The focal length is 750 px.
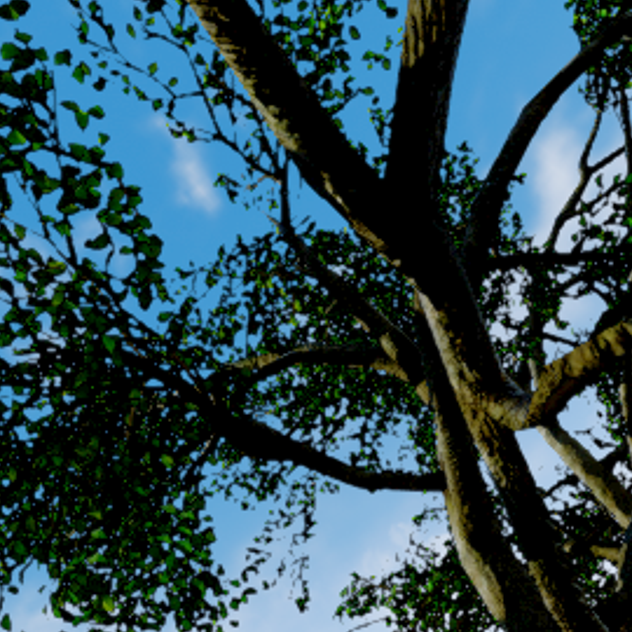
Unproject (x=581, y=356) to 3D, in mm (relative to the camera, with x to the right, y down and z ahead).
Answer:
(567, 99, 1568)

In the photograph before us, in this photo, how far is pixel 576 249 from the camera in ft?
21.6

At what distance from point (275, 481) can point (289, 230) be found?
2212 centimetres

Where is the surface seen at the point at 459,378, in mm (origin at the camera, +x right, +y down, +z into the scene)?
(481, 225, 2454)

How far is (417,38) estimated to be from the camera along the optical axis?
1564mm

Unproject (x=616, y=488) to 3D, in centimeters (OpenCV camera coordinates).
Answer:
(931, 536, 2184)

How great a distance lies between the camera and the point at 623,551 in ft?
17.7

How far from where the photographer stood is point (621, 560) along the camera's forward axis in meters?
5.28

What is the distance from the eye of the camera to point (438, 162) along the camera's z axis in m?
5.60

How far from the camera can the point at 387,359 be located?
6.54 metres

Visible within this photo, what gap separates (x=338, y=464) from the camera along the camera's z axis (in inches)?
217

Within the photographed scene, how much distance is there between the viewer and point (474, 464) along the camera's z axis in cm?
500

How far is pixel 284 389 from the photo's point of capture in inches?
912

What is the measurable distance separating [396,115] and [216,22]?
16.8 inches
